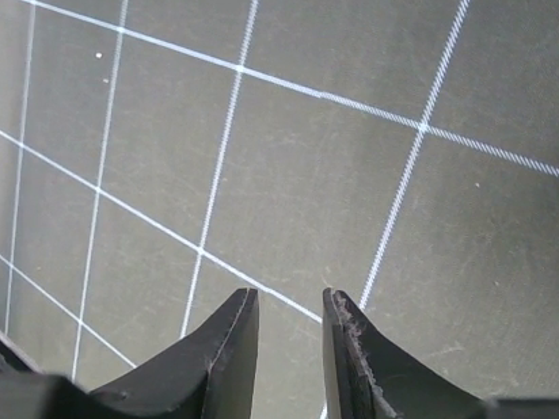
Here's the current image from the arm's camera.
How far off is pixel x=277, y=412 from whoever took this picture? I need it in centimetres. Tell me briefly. The distance between the lens and pixel x=277, y=412 is 29.8 cm.
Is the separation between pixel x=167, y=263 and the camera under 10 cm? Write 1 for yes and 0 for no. 0
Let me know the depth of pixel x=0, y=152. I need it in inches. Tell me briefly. Measured from the camera, pixel x=0, y=152 is 18.0 in away.
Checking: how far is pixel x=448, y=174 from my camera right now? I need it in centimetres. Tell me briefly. Pixel x=448, y=174 appears at a camera distance of 22.6 cm.
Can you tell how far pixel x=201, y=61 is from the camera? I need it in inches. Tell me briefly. The camera sees pixel x=201, y=61 at a depth of 12.1 in.
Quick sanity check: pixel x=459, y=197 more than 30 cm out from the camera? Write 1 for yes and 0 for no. 0
